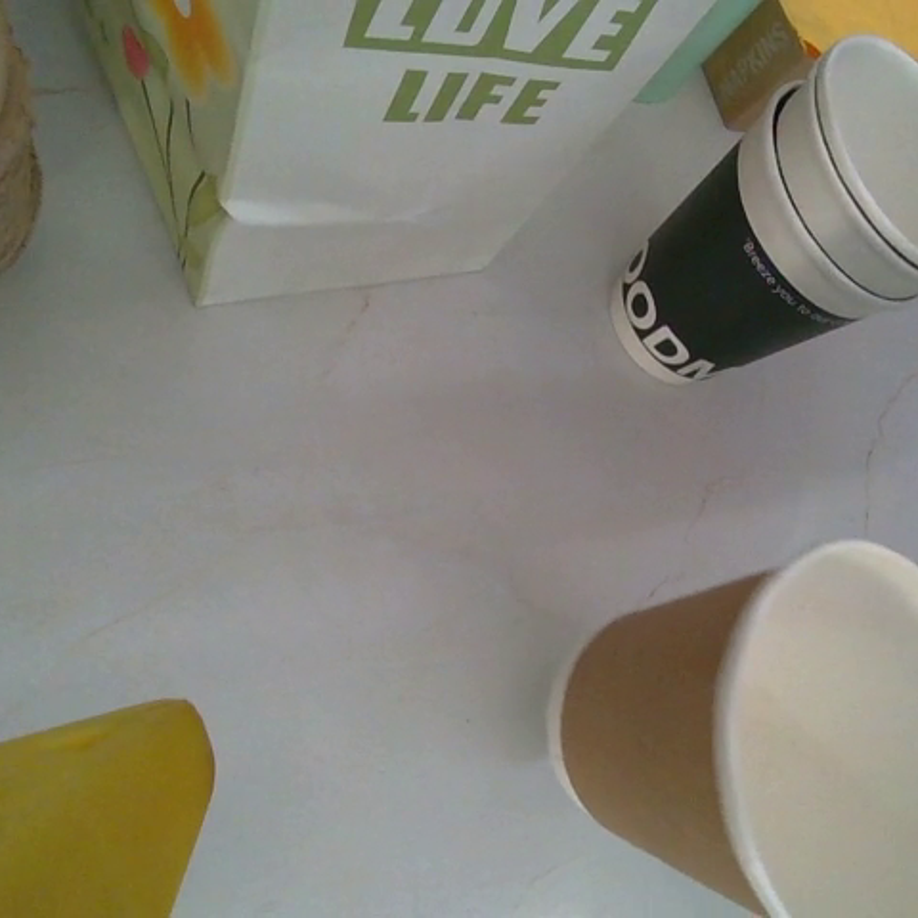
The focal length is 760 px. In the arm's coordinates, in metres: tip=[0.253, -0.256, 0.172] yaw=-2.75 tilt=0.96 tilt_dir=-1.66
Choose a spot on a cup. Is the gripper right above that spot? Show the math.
Cup: pixel (758, 727)
Where the gripper would land: (288, 746)
Gap right in the image ≈ 0.059 m
Gap up in the image ≈ 0.002 m
Image right, in the arm's axes = (cos(yaw), sin(yaw)) = (cos(-2.75), sin(-2.75)) = (-0.924, -0.382)
Image up, in the arm's axes = (-sin(yaw), cos(yaw)) = (0.382, -0.924)
Move = gap right · image right + gap up · image up = 0.059 · (-0.924, -0.382) + 0.002 · (0.382, -0.924) = (-0.054, -0.024) m
New position = tip + move = (0.253, -0.256) + (-0.054, -0.024) = (0.199, -0.280) m
Length of the move = √((-0.054)² + (-0.024)²) = 0.059 m
Lined up (within 0.02 m)? 0.059 ≥ 0.02, so no
